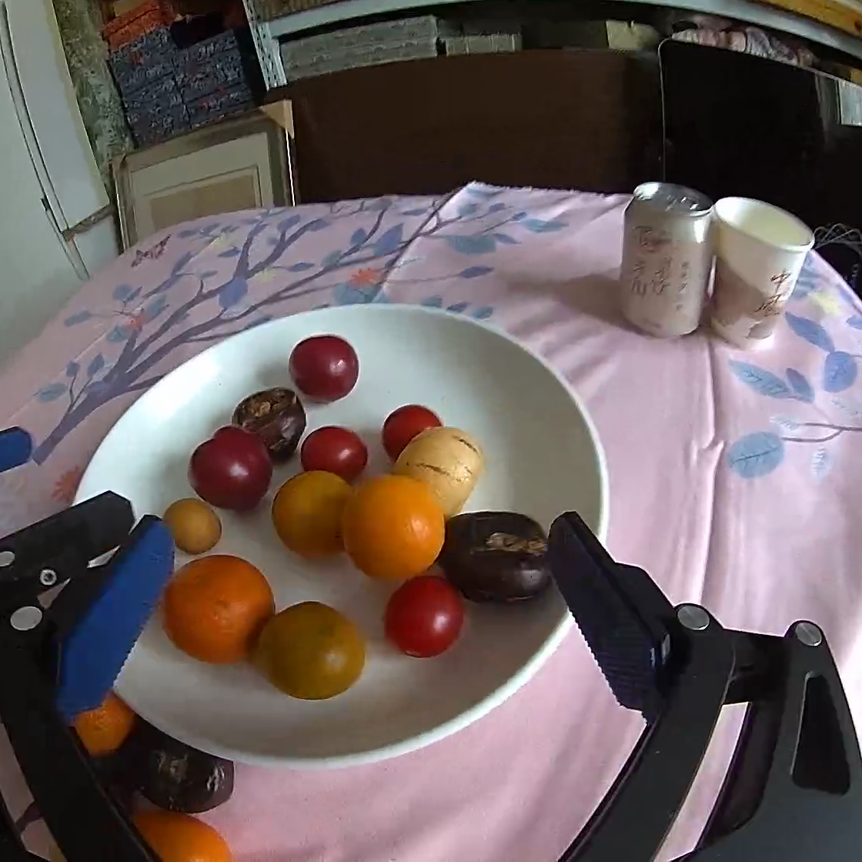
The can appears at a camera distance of 0.24 m.
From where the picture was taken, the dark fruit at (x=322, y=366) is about 0.26 m away.
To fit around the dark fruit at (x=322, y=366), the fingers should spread 0.04 m.
